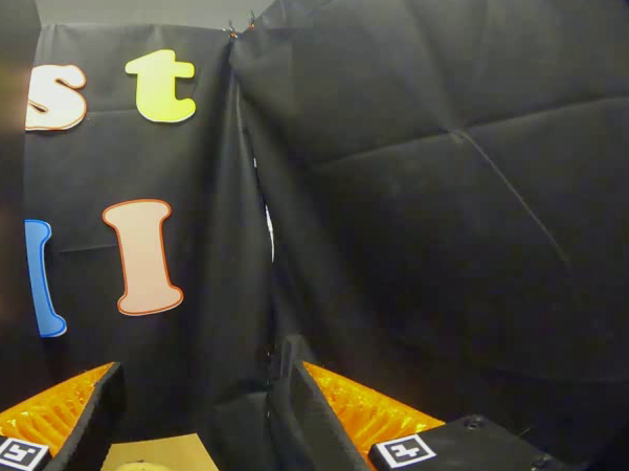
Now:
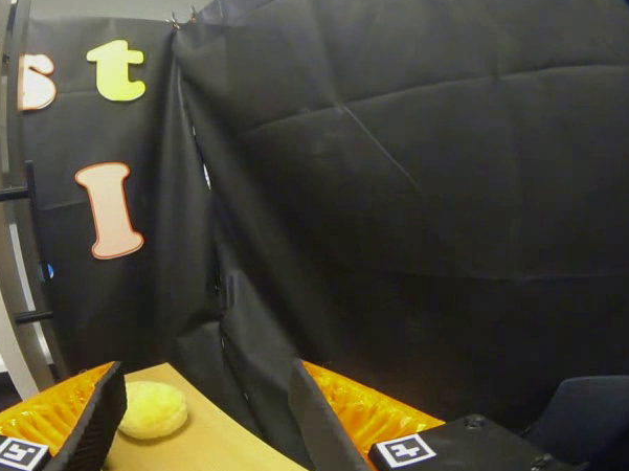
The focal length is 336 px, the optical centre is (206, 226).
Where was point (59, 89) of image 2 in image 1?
[90, 106]
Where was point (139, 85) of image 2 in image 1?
[188, 104]
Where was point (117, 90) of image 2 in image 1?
[161, 109]
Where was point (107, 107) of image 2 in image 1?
[148, 130]
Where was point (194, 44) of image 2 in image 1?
[254, 53]
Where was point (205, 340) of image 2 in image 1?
[248, 411]
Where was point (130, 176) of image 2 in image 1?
[171, 217]
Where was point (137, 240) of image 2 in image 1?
[176, 295]
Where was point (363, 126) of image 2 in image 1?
[491, 164]
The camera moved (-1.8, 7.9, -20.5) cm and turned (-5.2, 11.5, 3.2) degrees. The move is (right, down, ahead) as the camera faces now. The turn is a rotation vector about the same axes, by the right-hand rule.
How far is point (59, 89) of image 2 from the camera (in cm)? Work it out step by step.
In image 1: (90, 106)
Lens distortion: too large to triangulate
Depth ≈ 86.3 cm
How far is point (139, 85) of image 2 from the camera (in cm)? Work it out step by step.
In image 1: (188, 104)
Lens distortion: too large to triangulate
Depth ≈ 99.5 cm
